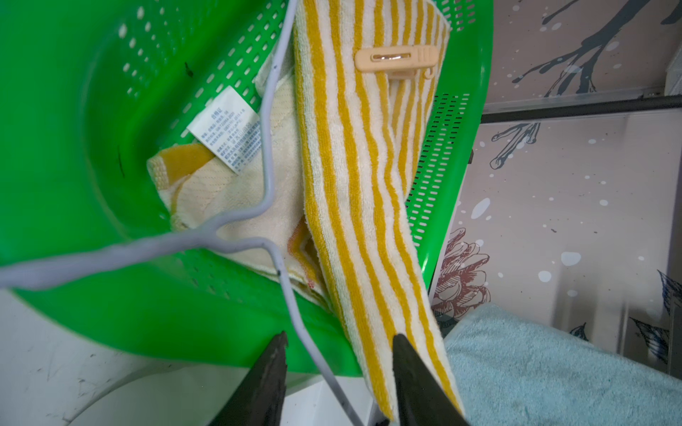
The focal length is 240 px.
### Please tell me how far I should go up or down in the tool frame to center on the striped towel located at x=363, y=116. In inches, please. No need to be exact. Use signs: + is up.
3

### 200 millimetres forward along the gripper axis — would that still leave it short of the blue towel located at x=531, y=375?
nope

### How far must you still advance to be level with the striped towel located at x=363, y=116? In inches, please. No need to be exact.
5

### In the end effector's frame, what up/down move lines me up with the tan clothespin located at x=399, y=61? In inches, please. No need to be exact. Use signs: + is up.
4

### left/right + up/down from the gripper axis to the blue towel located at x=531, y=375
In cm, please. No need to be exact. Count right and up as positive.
[26, -24]

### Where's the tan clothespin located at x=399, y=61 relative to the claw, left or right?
right

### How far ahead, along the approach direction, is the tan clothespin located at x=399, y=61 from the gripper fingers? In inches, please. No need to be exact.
5

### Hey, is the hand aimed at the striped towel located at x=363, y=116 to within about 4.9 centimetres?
nope

